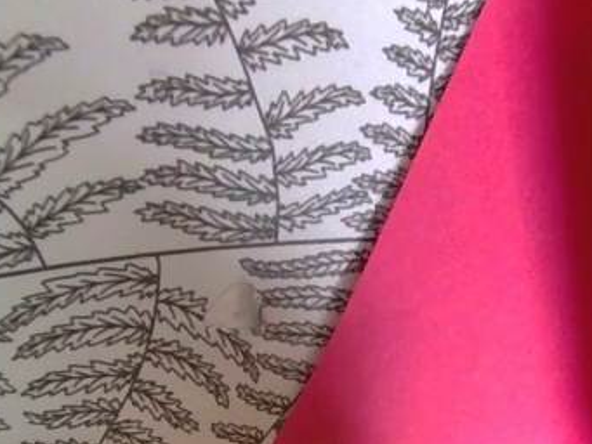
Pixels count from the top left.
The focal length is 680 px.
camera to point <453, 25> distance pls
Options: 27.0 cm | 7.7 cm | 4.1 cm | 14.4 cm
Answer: 7.7 cm
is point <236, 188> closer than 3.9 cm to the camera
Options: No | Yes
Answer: No
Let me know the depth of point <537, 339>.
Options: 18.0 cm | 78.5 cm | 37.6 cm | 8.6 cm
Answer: 8.6 cm
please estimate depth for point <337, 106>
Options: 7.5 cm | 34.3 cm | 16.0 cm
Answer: 7.5 cm
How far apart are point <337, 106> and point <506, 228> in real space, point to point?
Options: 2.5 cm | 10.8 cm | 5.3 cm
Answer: 2.5 cm
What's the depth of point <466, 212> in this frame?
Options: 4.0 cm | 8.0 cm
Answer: 8.0 cm
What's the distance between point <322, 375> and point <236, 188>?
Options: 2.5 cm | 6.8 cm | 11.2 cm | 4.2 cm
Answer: 2.5 cm
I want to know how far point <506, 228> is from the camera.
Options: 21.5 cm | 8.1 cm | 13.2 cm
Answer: 8.1 cm
